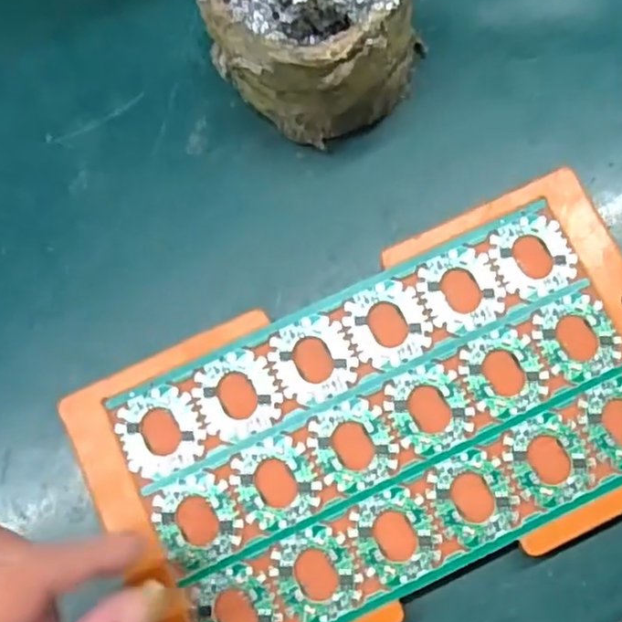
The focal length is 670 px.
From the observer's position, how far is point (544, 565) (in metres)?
0.254

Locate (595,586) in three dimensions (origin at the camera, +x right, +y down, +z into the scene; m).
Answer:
(0.115, 0.112, 0.249)

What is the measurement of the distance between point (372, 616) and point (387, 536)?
3.1 centimetres

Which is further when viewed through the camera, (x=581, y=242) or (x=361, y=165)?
(x=361, y=165)

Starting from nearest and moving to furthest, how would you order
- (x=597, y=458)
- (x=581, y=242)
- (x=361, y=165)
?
(x=597, y=458), (x=581, y=242), (x=361, y=165)

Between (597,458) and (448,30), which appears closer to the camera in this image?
(597,458)

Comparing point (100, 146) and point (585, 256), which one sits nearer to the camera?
point (585, 256)

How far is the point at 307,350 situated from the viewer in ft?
0.911

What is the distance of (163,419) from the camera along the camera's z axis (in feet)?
0.918

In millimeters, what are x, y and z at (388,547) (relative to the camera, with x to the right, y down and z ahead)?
(30, 92, 251)

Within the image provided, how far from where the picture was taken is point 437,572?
247 millimetres

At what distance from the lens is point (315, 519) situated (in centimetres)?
25.9

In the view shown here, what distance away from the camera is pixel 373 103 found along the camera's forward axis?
0.999ft

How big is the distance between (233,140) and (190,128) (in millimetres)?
21

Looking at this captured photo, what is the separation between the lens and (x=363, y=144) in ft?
1.033

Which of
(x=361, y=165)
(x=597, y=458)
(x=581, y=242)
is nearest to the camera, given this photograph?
(x=597, y=458)

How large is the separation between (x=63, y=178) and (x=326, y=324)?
14.4 centimetres

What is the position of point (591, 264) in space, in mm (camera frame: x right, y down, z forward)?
(118, -20, 269)

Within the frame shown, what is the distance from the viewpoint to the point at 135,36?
1.131 ft

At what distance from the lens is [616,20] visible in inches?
12.17

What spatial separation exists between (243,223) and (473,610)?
19.5cm

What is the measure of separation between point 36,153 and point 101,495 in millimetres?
163

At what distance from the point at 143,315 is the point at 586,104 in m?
0.223
